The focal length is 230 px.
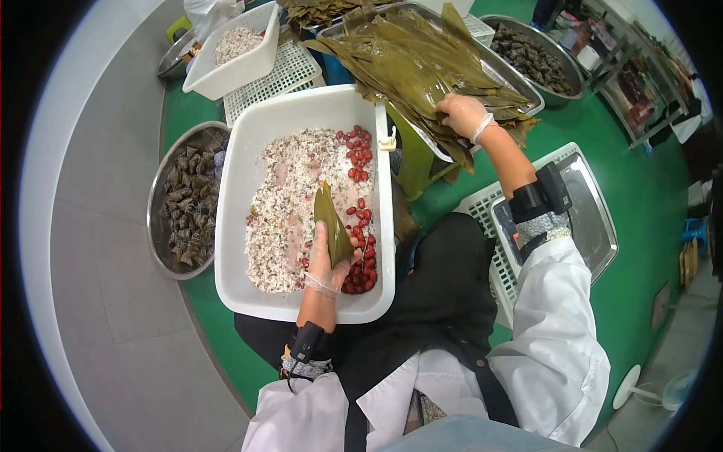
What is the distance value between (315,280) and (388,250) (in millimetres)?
139

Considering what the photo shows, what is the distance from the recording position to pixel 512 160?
0.294 metres

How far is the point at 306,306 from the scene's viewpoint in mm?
364

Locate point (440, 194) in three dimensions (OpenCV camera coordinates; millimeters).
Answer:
(267, -120, 930)

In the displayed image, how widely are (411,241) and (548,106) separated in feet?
4.291

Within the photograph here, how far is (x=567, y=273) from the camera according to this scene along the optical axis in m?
0.202

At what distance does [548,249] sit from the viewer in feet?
0.811

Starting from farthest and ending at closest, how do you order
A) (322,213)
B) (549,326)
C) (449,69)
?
(449,69)
(322,213)
(549,326)

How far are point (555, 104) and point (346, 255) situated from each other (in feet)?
5.257

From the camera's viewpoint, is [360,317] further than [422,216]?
No

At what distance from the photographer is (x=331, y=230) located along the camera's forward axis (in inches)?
15.07

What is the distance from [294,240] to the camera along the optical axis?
59.5 centimetres

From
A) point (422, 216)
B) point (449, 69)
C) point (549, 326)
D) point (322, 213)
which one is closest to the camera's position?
point (549, 326)

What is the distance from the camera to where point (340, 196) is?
0.604 meters

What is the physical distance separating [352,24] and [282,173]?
0.537 metres

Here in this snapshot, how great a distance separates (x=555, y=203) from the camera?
24.7 centimetres

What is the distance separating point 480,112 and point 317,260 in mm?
376

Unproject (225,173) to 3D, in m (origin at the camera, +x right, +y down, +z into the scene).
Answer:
(-0.369, -0.124, 0.476)

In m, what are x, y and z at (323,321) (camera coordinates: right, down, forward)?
(-0.086, 0.162, 0.354)

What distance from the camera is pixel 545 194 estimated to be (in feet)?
0.853

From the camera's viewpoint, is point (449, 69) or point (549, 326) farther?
point (449, 69)

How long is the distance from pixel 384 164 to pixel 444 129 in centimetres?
15.4

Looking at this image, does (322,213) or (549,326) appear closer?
(549,326)
